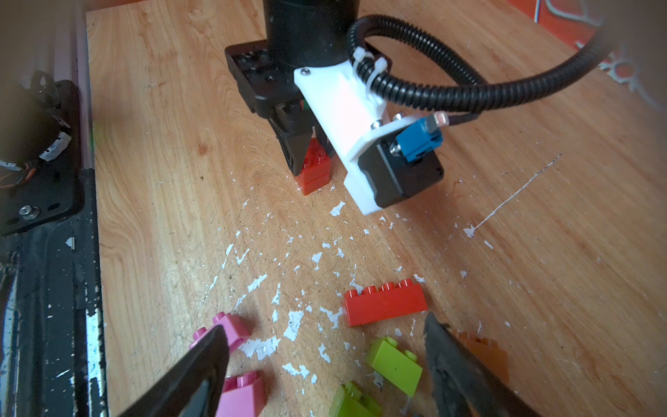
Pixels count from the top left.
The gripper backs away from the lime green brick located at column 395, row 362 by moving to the left.
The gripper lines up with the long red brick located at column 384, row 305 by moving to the right.
